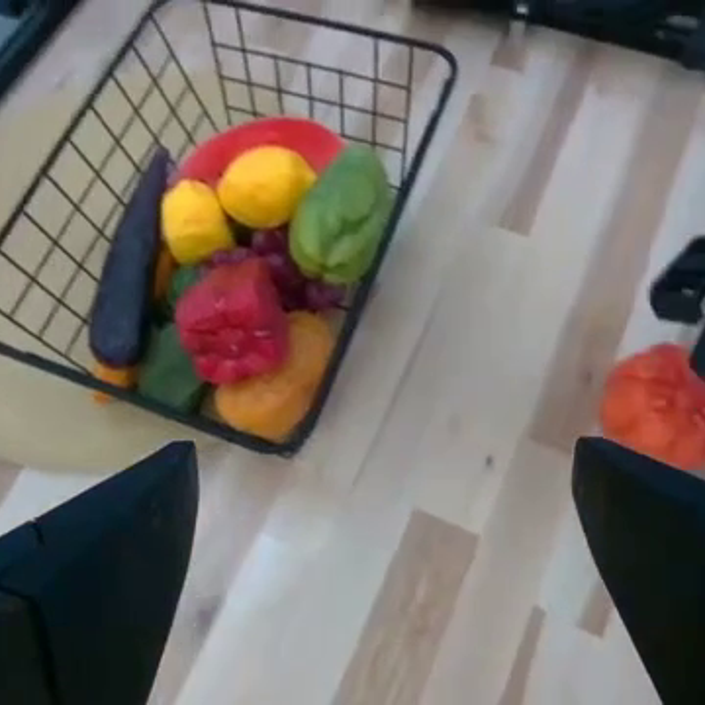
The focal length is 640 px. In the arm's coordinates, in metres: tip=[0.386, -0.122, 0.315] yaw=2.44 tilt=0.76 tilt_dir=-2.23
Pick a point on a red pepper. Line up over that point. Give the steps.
Red pepper: at (232, 320)
Where the gripper would land: (364, 591)
Gap right in the image: about -0.074 m
Gap up in the image: about 0.140 m
Image right, in the arm's axes = (cos(yaw), sin(yaw)) = (cos(2.44), sin(2.44)) = (-0.764, 0.645)
Image up, in the arm's axes = (-sin(yaw), cos(yaw)) = (-0.645, -0.764)
Move = gap right * image right + gap up * image up = -0.074 * (-0.764, 0.645) + 0.140 * (-0.645, -0.764) = (-0.034, -0.155) m
Goal = tip + move = (0.386, -0.122) + (-0.034, -0.155) = (0.352, -0.277) m
Distance to move = sqrt((-0.034)^2 + (-0.155)^2) = 0.159 m
Lined up already (within 0.02 m)? 0.159 >= 0.02, so no
